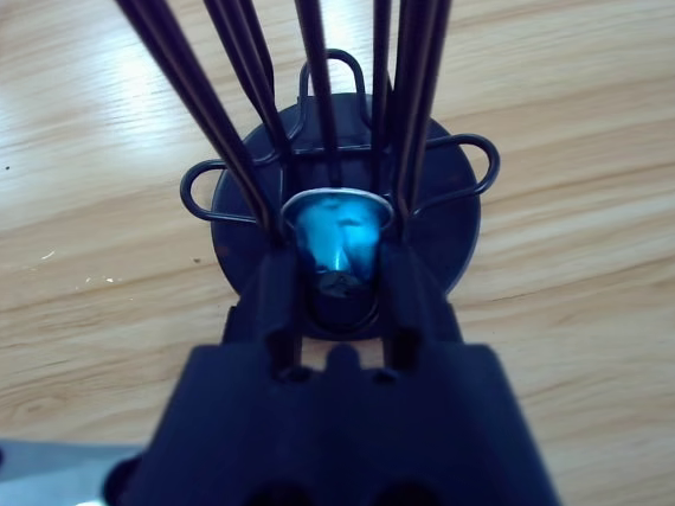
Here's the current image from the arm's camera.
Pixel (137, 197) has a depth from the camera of 16.5 centimetres.
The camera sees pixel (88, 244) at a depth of 15.8 centimetres.
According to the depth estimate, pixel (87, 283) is 15.2 centimetres from the camera.
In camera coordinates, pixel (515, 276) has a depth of 13.8 centimetres.
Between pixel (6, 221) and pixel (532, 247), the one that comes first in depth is pixel (532, 247).
